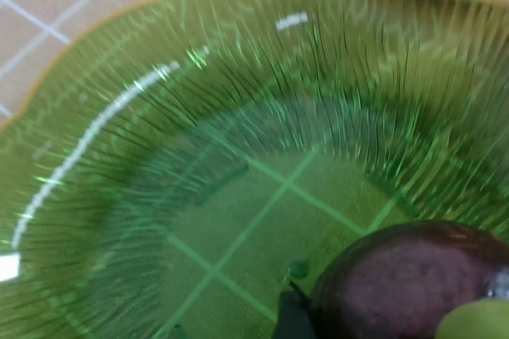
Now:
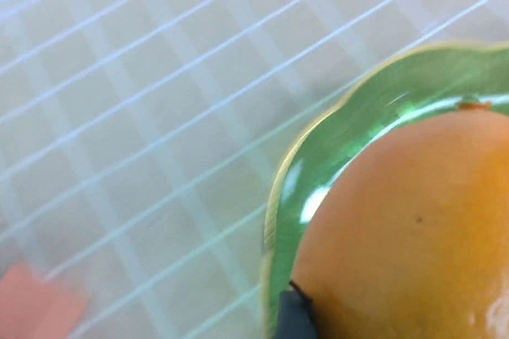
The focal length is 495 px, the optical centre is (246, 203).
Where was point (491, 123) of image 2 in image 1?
moved
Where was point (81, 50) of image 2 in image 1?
out of view
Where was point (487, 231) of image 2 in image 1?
moved
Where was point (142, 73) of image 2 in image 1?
out of view
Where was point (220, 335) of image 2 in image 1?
out of view
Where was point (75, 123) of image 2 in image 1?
out of view
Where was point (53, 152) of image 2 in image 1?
out of view
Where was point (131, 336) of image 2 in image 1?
out of view
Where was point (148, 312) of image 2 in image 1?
out of view
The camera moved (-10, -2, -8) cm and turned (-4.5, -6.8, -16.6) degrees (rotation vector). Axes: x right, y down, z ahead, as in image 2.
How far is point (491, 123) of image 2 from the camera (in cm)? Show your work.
Same point in image 1: it moved, so can't triangulate
Depth ≈ 10.1 cm
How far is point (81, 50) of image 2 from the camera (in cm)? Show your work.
Same point in image 1: out of view, so can't triangulate
Depth ≈ 37.1 cm
